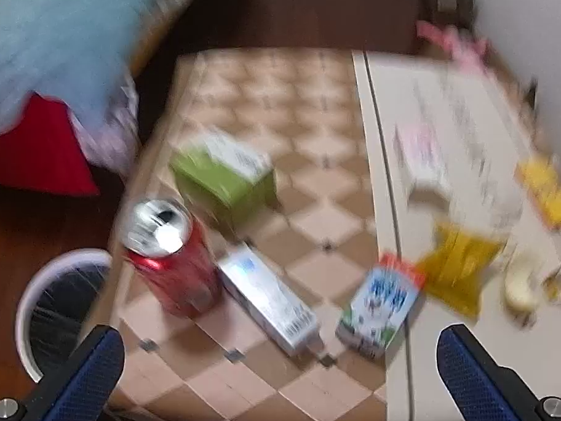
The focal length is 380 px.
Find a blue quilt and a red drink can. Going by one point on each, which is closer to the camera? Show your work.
Blue quilt: at (46, 11), depth ~ 59.7 cm
Red drink can: at (162, 239), depth ~ 26.9 cm
Depths: 26.9 < 59.7
Closer: red drink can
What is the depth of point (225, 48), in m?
1.460
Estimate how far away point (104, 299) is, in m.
0.369
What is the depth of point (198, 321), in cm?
34.4
